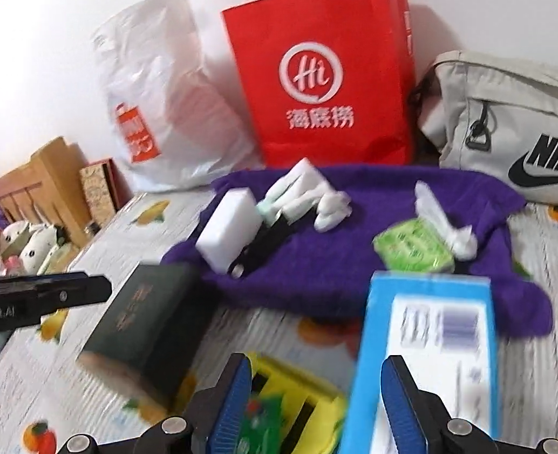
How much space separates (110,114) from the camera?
49.5 cm

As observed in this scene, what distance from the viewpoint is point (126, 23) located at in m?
0.374

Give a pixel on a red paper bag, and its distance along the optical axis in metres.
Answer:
[324,72], 0.392 metres

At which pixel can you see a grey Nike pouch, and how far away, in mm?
(545, 132), 284 mm

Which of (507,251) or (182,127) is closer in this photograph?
(507,251)

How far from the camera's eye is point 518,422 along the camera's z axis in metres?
0.156

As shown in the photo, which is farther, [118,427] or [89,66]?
[89,66]

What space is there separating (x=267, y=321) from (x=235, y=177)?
23.6 cm

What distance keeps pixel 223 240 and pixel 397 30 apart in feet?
1.060

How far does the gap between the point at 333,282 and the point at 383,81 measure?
262 millimetres

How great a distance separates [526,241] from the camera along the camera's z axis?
0.291 m

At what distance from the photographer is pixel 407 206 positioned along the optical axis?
37.3cm

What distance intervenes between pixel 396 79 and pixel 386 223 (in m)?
0.180

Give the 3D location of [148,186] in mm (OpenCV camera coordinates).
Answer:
(-240, -80, 579)

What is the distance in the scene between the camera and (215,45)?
0.545 m

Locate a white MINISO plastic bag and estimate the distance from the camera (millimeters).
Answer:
(162, 105), 432 millimeters

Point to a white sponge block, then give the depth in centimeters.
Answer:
(226, 229), 33.3 centimeters

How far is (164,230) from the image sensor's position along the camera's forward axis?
0.477 metres

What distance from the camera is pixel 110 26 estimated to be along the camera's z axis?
0.378 meters

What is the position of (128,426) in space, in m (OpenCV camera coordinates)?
(-0.139, 0.167, 0.232)

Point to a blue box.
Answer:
(424, 381)

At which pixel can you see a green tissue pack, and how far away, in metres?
(410, 242), 0.284 metres
